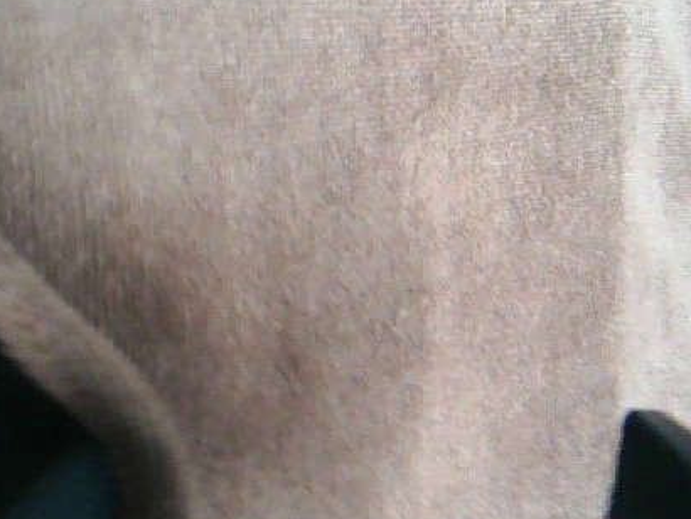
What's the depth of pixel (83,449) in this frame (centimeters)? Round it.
~11 cm

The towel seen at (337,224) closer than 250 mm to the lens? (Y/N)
Y

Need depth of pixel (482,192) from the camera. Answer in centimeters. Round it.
~15 cm

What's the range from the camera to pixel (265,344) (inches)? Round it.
~5 in

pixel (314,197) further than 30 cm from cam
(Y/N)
N

